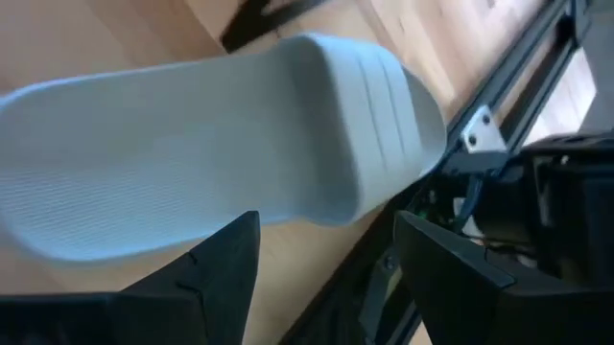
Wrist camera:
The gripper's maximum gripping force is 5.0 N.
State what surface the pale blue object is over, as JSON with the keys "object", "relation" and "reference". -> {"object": "pale blue curved object", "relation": "over", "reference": "wood-toned surface"}
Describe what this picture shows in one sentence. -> A blurry view past two dark gripper fingers shows a smooth, pale blue, curved object above a wood-toned surface, with black bars and dark machinery on the right.
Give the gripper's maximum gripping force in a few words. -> 5.0 N
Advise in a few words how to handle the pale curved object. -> Grip its edge gently, without bending it.
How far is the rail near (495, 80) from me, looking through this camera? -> 311 millimetres.
